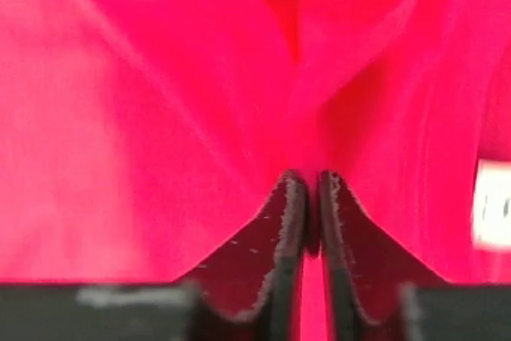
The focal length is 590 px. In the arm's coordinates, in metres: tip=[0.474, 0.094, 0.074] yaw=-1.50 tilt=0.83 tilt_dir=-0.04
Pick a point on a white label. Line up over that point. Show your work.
White label: pixel (499, 204)
Going straight down, the gripper lands at: (295, 161)
Gap right in the picture ~ 0.071 m
Gap up in the picture ~ -0.016 m
Picture right, in the arm's axes = (cos(yaw), sin(yaw)) = (cos(-1.50), sin(-1.50)) = (0.071, -0.997)
Picture up, in the arm's axes = (-sin(yaw), cos(yaw)) = (0.997, 0.071)
Move = gap right * picture right + gap up * picture up = 0.071 * (0.071, -0.997) + (-0.016) * (0.997, 0.071) = (-0.011, -0.072) m
Target = tip + move = (0.474, 0.094) + (-0.011, -0.072) = (0.463, 0.022) m
Length of the move = sqrt((-0.011)**2 + (-0.072)**2) = 0.073 m
Lined up already (within 0.02 m)? 0.073 >= 0.02, so no
